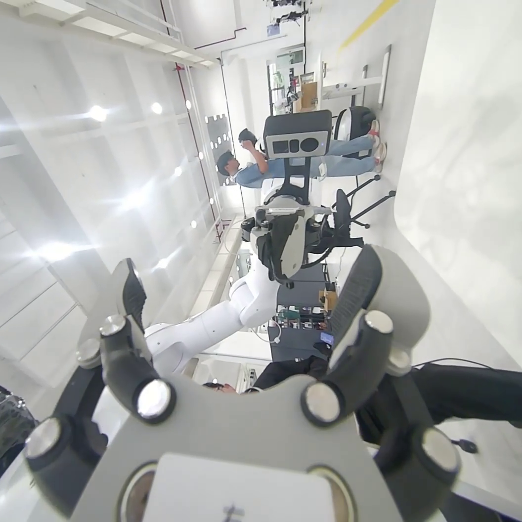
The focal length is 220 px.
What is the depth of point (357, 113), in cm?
230.7
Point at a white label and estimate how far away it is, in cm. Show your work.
Position in the image: (192, 488)
Opposite edges: (152, 487), (330, 487)
Size in pixels = 330 - 152 = 178 px
Actual size ≈ 3.6 cm
Distance from the camera = focal length · actual size / size in pixels = 220 · 3.6 / 178 = 4.4 cm
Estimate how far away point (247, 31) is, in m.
5.060
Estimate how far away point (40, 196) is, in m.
3.070
